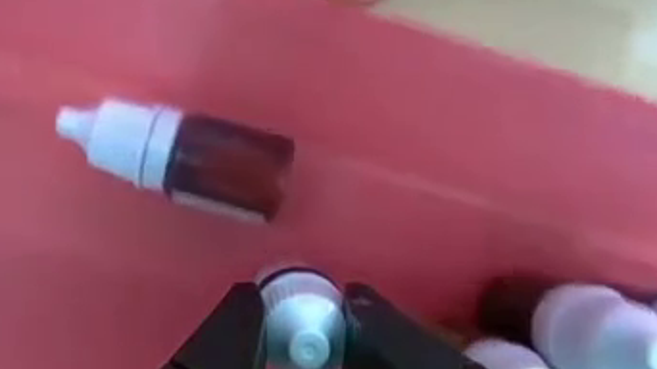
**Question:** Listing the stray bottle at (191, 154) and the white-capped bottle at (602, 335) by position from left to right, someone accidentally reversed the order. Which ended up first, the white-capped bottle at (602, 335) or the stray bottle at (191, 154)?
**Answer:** The white-capped bottle

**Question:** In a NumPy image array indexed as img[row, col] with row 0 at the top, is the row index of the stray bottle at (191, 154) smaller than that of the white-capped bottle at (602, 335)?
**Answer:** Yes

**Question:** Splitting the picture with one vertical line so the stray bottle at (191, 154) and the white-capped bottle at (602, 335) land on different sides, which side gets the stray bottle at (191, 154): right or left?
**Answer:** Left

